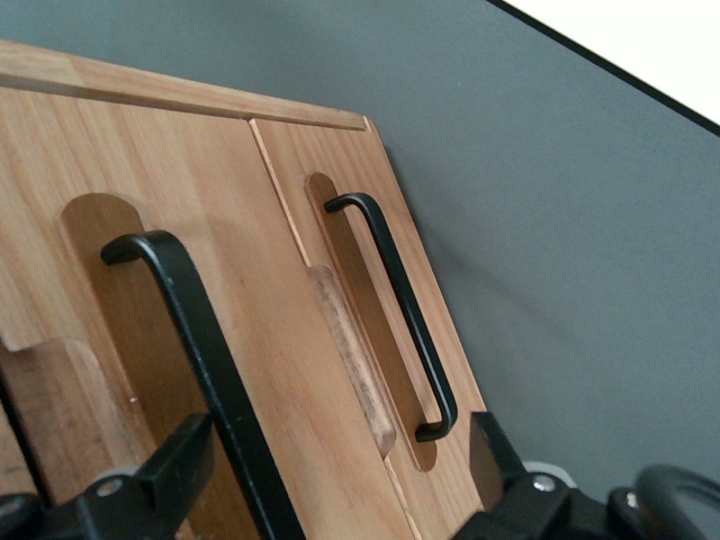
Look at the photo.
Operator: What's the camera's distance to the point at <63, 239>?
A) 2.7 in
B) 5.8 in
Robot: B
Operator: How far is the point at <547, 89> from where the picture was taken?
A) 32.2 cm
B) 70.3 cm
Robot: A
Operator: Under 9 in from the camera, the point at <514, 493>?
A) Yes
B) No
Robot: A
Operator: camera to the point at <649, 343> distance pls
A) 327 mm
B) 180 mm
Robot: A
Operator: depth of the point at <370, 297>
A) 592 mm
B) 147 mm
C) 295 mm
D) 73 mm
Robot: C
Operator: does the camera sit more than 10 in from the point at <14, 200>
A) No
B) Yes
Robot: A
